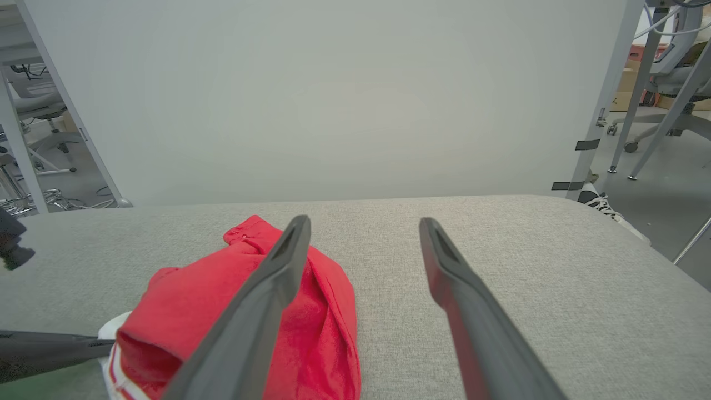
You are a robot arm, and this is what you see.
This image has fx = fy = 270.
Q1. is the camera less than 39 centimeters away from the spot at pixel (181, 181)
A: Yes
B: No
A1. B

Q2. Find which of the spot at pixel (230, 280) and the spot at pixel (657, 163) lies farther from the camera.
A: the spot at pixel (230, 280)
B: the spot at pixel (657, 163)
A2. B

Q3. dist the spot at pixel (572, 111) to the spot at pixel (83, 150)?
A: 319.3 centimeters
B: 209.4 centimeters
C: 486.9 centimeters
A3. A

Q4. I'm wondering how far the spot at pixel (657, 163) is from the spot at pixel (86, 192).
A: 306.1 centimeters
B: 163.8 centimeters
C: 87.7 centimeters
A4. A

